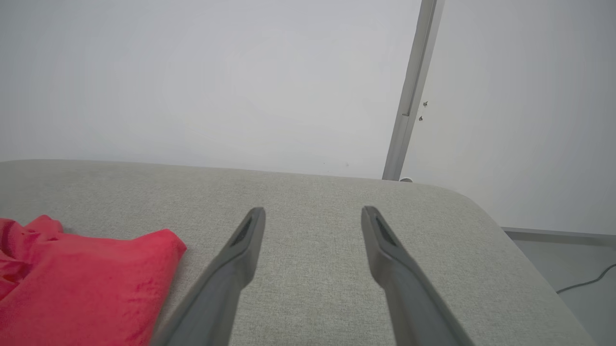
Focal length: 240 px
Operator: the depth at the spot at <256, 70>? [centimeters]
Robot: 56.6
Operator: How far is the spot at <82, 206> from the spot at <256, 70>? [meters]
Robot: 0.428
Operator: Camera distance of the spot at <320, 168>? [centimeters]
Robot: 68.4
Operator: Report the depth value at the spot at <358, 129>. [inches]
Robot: 24.6
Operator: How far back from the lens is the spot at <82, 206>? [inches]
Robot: 13.6
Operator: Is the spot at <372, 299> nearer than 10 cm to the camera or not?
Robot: No
